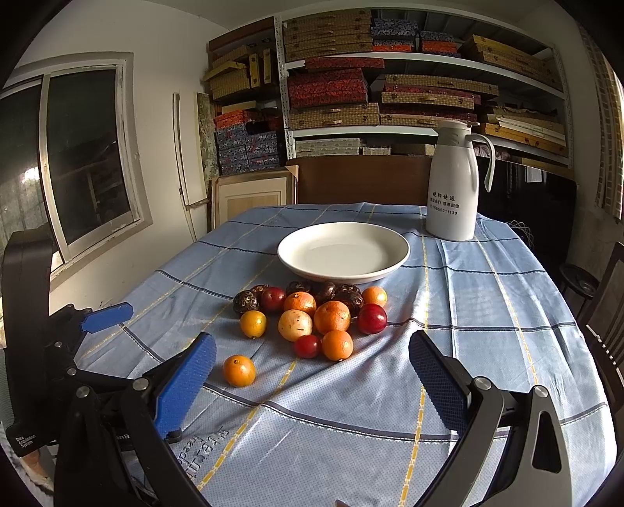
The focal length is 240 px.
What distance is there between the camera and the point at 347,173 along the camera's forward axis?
1.338 metres

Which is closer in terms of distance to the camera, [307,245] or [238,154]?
[307,245]

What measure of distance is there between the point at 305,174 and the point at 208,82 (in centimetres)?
113.3

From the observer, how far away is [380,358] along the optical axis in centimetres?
25.8

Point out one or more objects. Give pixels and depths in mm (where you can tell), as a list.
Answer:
- plate (343, 252): 508 mm
- window (86, 156)
- lone orange (239, 371): 226 mm

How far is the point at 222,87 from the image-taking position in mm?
1290

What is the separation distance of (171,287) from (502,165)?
1.970 meters

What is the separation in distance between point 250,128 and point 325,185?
744 mm

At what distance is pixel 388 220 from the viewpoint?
0.673m

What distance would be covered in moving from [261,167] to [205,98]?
0.735 m

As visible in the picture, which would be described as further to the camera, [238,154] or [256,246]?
[238,154]

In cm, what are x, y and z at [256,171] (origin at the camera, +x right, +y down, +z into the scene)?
(-38.1, -62.0, 147.4)

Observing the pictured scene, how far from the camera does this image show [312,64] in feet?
3.123

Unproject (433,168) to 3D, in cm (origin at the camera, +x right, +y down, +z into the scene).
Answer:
(30.3, -24.5, 51.9)

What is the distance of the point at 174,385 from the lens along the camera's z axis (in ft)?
0.226

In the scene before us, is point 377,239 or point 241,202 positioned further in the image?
point 241,202

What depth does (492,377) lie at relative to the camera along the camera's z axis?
200 mm

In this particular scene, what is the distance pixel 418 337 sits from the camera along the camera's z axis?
10.3 centimetres
